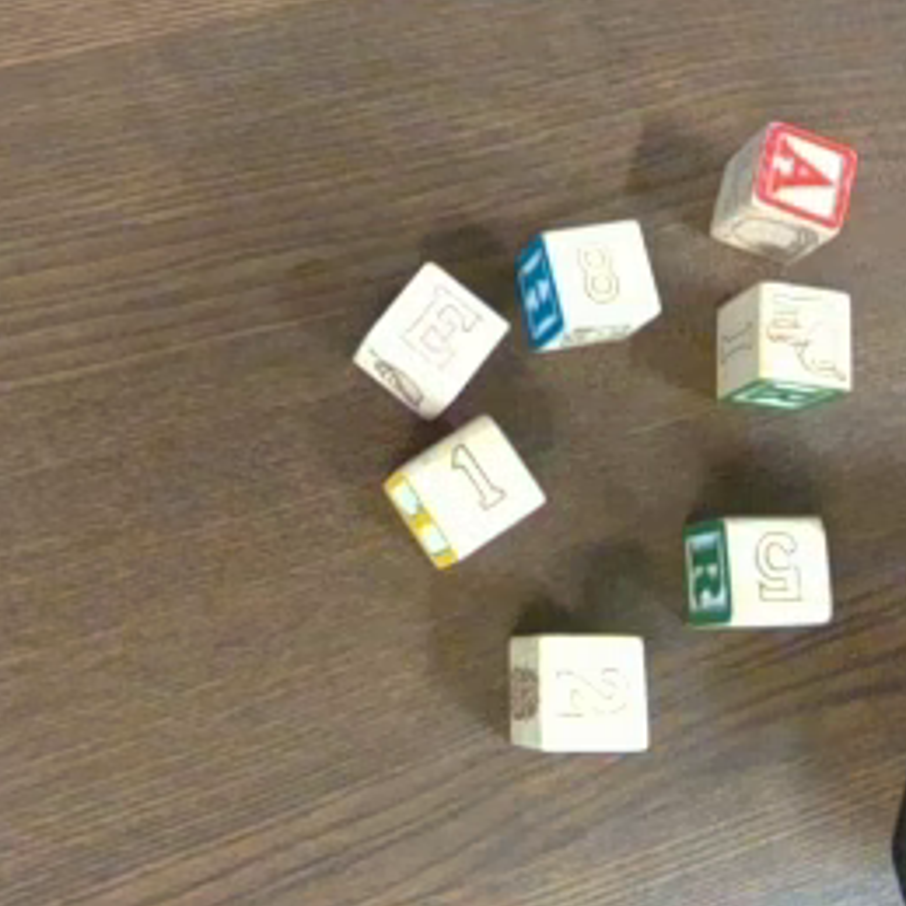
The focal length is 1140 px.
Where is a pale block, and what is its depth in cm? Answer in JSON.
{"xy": [575, 669], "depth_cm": 30.7}
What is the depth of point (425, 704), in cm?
32.9
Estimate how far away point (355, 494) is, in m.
0.341
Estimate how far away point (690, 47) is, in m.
0.397
